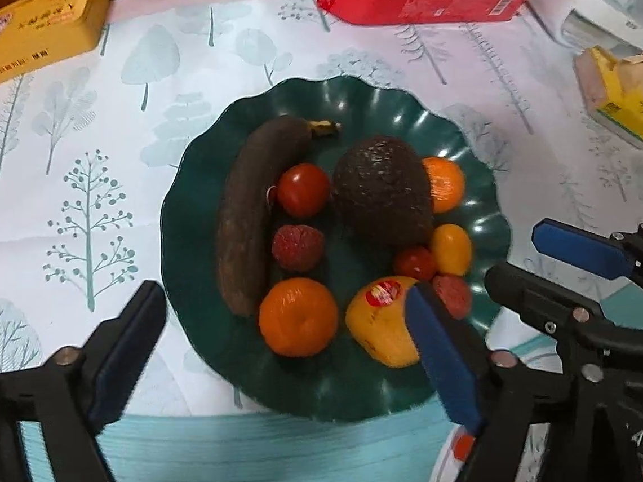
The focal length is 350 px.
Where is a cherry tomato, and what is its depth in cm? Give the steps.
Pixel: (304, 190)
Edges: (283, 209), (324, 171)
Apparent span = √((324 - 283)² + (209 - 171)²) = 56 px
Real span ≈ 3.5 cm
Depth = focal length · real span / apparent span = 350 · 3.5 / 56 = 21.9 cm
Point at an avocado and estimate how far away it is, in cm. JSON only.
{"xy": [382, 190], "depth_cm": 18.9}
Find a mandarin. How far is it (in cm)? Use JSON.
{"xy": [298, 317], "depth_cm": 17.8}
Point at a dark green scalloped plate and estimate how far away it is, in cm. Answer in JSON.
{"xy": [464, 145], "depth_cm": 23.8}
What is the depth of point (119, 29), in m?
0.319
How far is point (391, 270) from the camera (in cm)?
22.2
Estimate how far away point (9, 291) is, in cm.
20.9
